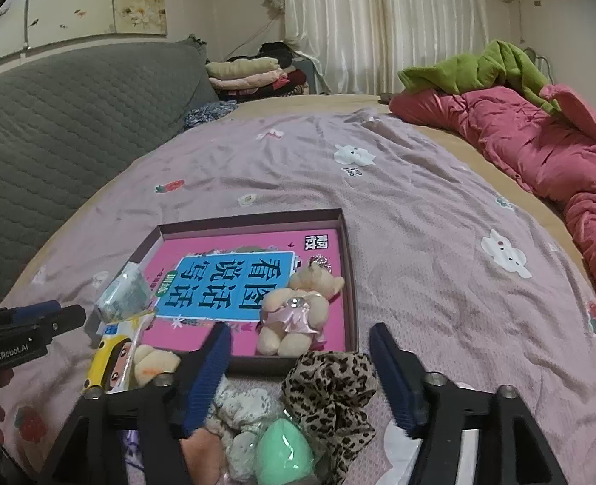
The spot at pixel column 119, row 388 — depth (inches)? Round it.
5 inches.
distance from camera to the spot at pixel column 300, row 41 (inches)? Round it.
Approximately 83 inches.
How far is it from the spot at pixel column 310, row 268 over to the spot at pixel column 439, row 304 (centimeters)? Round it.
About 15 centimeters.
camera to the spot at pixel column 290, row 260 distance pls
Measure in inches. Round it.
Roughly 13 inches.
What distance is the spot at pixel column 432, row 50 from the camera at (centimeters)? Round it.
It's roughly 194 centimeters from the lens.
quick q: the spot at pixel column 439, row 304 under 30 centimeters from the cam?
yes
